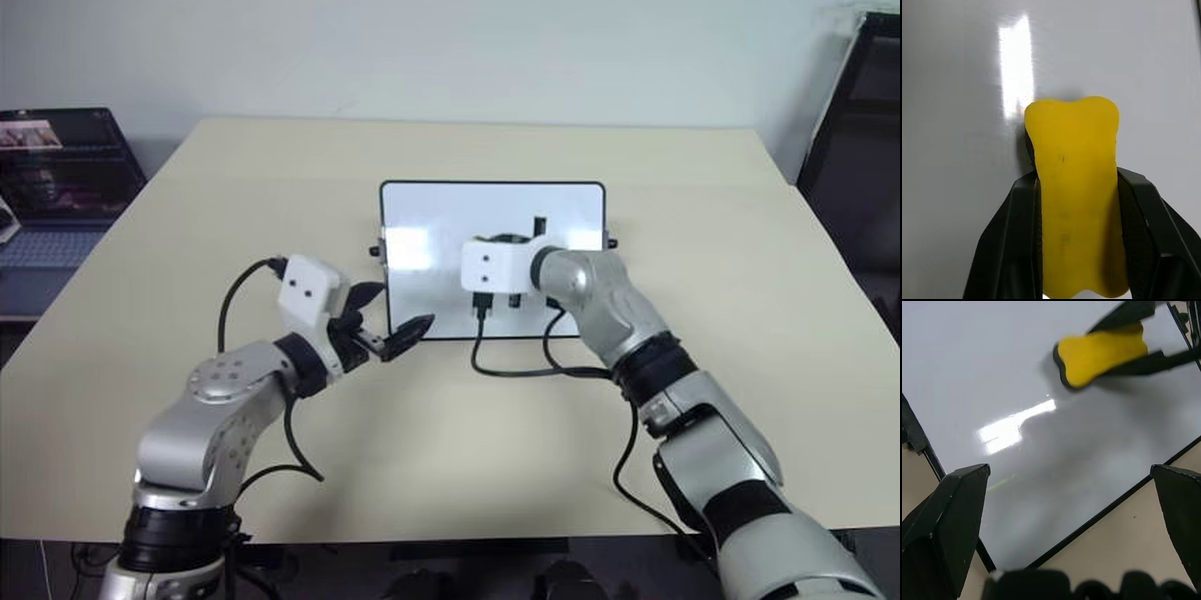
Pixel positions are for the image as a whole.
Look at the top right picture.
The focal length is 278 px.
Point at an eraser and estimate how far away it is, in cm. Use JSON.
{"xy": [1074, 190], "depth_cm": 8.7}
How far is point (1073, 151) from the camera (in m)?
0.090
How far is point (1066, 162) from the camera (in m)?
0.089
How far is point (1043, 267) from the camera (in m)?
0.078
